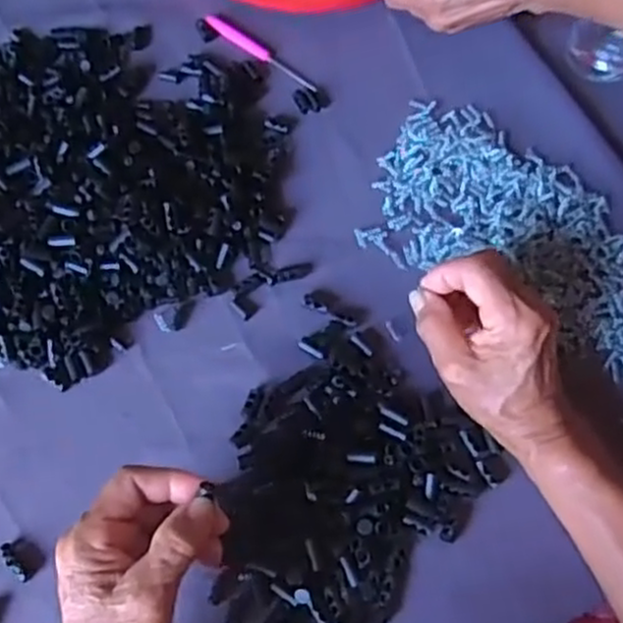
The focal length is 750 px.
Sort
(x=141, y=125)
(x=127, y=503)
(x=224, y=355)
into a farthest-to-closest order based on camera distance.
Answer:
(x=141, y=125)
(x=224, y=355)
(x=127, y=503)

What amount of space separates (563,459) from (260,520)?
17.6cm

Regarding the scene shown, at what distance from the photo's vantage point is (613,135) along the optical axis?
1.997ft

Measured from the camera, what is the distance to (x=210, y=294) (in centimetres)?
49.7

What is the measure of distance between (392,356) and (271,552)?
0.485ft

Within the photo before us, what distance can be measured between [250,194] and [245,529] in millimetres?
226

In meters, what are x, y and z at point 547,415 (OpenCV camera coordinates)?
(0.133, 0.059, 0.430)

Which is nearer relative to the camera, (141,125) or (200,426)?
(200,426)

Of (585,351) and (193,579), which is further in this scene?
(585,351)

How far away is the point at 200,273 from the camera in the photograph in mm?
493

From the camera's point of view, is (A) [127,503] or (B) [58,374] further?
(B) [58,374]

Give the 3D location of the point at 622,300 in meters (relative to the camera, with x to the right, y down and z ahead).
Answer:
(0.210, -0.007, 0.520)

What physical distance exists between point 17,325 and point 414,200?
0.284 m

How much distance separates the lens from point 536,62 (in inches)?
24.22

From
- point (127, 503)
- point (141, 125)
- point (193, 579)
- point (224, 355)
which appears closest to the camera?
point (127, 503)

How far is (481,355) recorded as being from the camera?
0.431 meters

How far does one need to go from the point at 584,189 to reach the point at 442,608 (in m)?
0.314

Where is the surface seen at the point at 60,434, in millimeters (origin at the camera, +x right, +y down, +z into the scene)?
(-154, 76, 447)

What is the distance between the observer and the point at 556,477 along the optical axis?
0.431 m

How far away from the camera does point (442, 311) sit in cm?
44.1

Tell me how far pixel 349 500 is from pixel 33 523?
0.184 m

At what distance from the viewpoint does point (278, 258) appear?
1.683 ft

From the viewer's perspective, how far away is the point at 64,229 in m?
0.463
